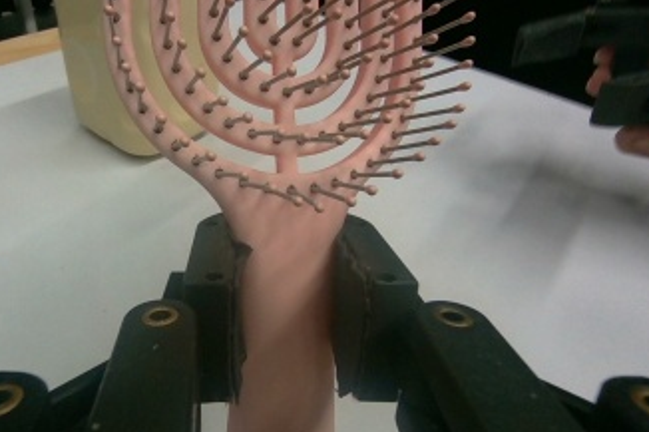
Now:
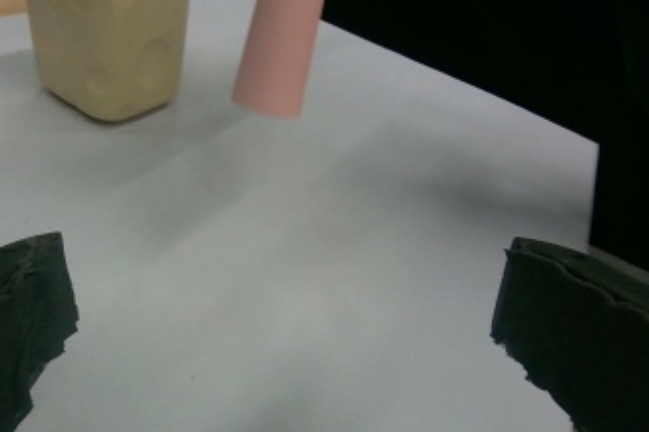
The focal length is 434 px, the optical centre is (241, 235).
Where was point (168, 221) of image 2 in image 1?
hidden
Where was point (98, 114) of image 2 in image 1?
[130, 150]
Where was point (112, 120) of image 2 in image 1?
[147, 155]
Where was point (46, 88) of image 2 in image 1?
[83, 125]
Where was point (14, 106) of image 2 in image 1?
[53, 145]
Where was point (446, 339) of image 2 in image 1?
hidden
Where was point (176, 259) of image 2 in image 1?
hidden
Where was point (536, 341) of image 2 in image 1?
on the gripper
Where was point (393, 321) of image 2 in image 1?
hidden
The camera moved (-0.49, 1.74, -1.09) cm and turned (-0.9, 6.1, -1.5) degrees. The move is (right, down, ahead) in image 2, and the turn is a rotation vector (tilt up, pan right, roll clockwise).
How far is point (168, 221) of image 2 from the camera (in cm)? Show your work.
Match in image 1: hidden, so can't triangulate
Estimated depth ~ 24.5 cm
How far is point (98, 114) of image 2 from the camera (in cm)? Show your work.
Match in image 1: (130, 150)
Lens distortion: small
Corrected for the turn = (130, 150) rotated by (0.9, -6.1, 1.5) degrees = (81, 136)
Parallax in y = 136 - 114 = 22 px
Pixels from centre = 136 - 235 = -99 px
Depth = (focal length * move down - pixels from centre * move ahead) / parallax = (434 * 1.74 - (-99) * (-1.09)) / 22 = (755.16 - 107.91) / 22 = 647.25 / 22 = 29.4 cm
